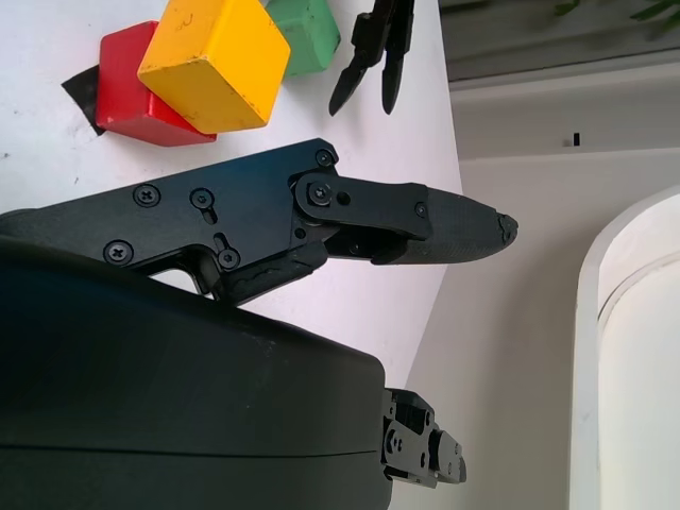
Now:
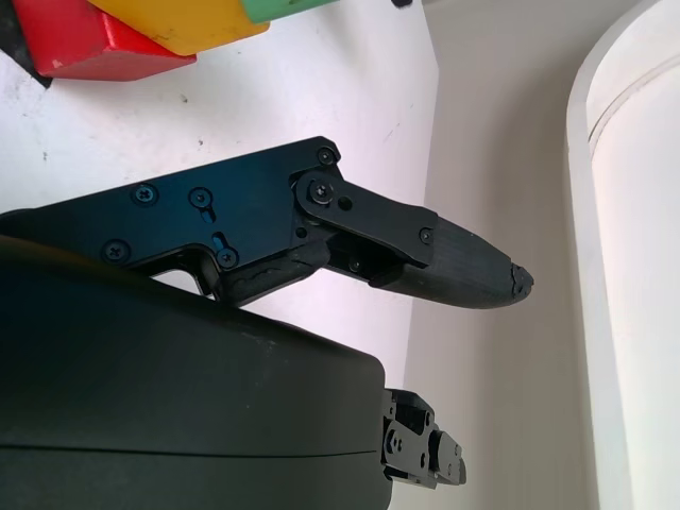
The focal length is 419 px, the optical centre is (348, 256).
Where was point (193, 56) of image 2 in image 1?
[213, 136]
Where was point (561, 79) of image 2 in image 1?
[583, 244]
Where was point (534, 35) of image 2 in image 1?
[563, 202]
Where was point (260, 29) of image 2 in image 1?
[261, 124]
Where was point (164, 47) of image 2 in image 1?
[191, 124]
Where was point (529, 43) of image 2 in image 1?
[557, 207]
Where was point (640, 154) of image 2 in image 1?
[654, 330]
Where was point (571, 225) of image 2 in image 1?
[568, 381]
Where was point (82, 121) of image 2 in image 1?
[115, 164]
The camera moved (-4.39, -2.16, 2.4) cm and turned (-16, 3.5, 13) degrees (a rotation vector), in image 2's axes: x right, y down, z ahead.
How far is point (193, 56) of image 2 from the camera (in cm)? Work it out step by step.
Same point in image 1: (213, 136)
Lens distortion: small
With the camera's turn undone = (213, 136) rotated by (16, -3.5, -13) degrees = (124, 34)
Shift in x = 124 − 193 = -69 px
Pixels from centre = 124 − 348 = -224 px
Depth = (focal length × move right − pixels from centre × move ahead) ÷ shift = (419 × (-4.39) − (-224) × 2.4) ÷ (-69) = (-1839.41 − (-537.6)) ÷ (-69) = -1301.81 ÷ (-69) = 18.9 cm
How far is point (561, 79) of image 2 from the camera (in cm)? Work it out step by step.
Same point in image 1: (583, 244)
Lens distortion: small
With the camera's turn undone = (583, 244) rotated by (16, -3.5, -13) degrees = (542, 73)
Shift in x = 542 − 561 = -19 px
Pixels from centre = 542 − 348 = 194 px
Depth = (focal length × move right − pixels from centre × move ahead) ÷ shift = (419 × (-4.39) − 194 × 2.4) ÷ (-19) = (-1839.41 − 465.6) ÷ (-19) = -2305.01 ÷ (-19) = 121.3 cm
